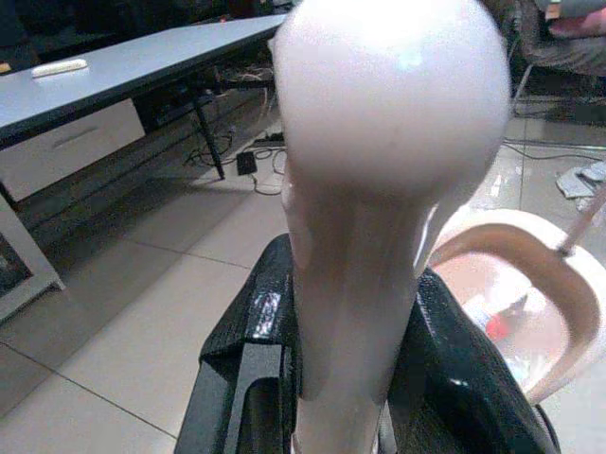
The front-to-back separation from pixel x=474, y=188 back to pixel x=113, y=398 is 84 centimeters.
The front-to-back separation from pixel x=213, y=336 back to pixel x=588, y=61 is 127 centimeters.
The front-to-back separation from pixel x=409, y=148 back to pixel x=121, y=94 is 65 centimeters.
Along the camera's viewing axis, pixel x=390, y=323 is 6 centimeters out.
